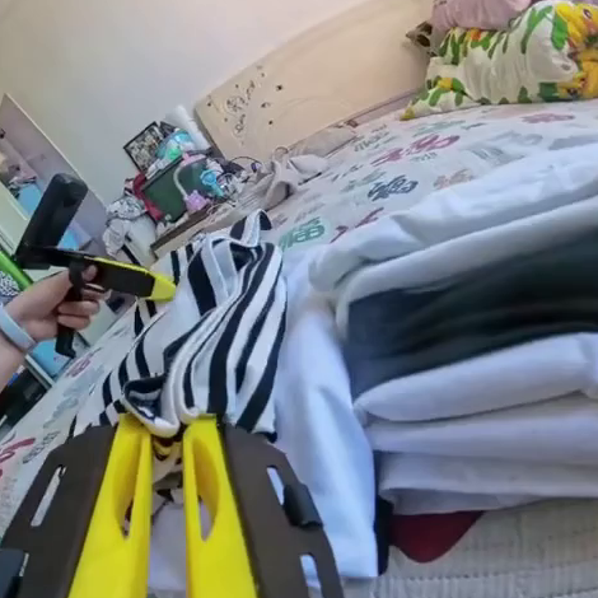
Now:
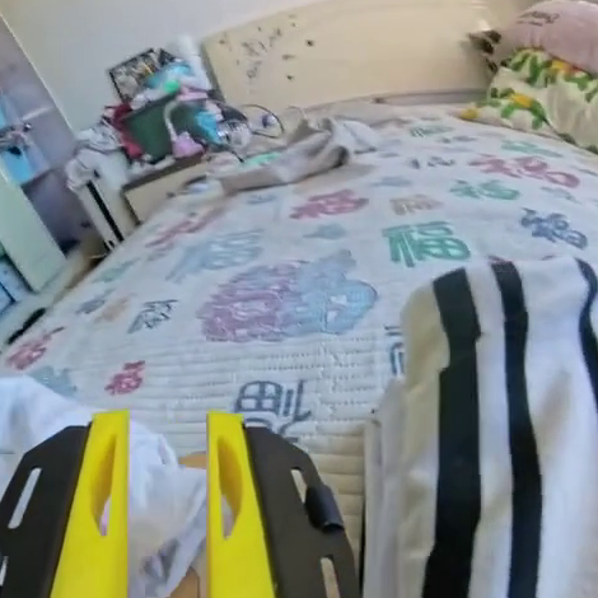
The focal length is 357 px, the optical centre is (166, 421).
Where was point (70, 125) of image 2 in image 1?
[101, 200]
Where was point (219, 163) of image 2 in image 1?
[220, 212]
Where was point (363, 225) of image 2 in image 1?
[284, 229]
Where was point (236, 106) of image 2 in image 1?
[231, 159]
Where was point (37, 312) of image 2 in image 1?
hidden
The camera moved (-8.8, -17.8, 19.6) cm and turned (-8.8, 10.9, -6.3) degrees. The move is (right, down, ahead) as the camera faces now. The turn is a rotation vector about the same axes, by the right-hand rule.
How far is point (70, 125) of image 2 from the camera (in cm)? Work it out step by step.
Same point in image 1: (101, 200)
Lens distortion: too large to triangulate
Depth by eye ≈ 174.4 cm
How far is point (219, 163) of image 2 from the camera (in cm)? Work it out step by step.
Same point in image 1: (220, 212)
Lens distortion: too large to triangulate
Depth by eye ≈ 107.0 cm
